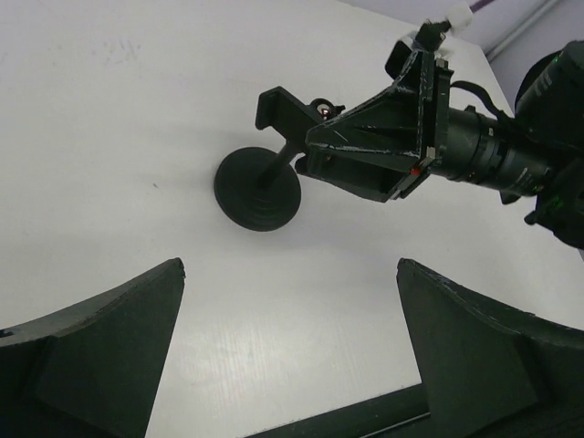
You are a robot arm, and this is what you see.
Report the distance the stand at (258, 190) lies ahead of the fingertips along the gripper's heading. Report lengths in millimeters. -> 225
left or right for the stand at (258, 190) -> left
